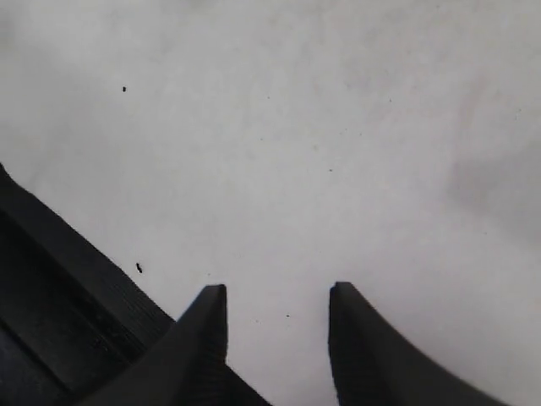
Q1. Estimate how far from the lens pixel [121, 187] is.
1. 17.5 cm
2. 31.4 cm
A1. 2.

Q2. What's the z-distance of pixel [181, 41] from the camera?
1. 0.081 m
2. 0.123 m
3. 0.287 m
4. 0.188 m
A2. 3.

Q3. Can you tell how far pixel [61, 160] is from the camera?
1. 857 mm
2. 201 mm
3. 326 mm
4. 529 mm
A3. 3.

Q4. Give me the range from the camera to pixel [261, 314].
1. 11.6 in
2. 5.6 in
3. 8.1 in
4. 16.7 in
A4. 1.

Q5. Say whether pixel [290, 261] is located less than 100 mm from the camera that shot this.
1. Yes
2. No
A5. 2.

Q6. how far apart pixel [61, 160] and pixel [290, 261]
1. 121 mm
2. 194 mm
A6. 2.

